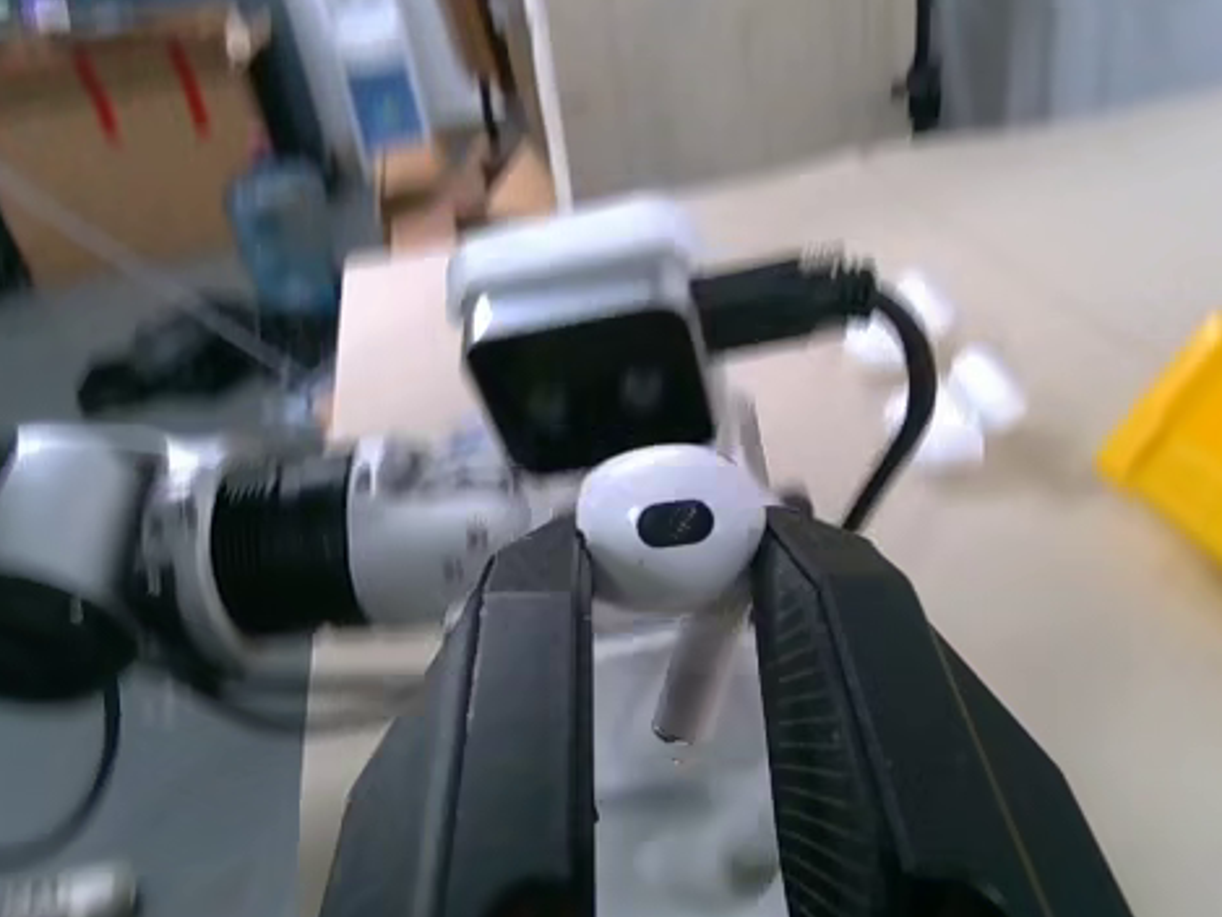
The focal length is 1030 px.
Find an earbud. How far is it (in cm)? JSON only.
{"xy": [670, 517], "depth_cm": 9.5}
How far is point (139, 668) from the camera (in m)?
0.295
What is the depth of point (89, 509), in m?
0.286
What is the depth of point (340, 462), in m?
0.293
